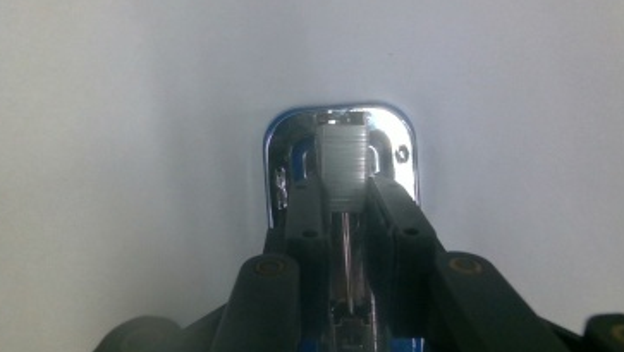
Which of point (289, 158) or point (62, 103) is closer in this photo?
point (289, 158)

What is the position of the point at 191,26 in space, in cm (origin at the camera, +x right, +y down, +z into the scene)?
(-4.9, -6.0, 15.2)

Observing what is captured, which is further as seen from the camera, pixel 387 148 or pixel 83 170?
pixel 83 170

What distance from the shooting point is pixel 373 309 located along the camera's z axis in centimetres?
9.8

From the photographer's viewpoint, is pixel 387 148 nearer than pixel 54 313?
Yes

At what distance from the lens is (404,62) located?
14.7cm

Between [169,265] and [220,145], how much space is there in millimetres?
55

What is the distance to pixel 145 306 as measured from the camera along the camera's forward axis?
0.508ft

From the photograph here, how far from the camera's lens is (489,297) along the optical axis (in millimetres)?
62

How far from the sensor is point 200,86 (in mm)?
152

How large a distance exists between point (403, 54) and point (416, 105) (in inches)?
0.82

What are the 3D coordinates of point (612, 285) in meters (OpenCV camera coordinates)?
(0.118, 0.043, 0.145)

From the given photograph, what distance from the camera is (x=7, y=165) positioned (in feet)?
0.514

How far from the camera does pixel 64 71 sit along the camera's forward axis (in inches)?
6.09

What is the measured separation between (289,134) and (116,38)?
0.085m

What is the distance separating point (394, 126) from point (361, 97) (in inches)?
0.95

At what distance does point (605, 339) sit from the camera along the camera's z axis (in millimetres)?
55
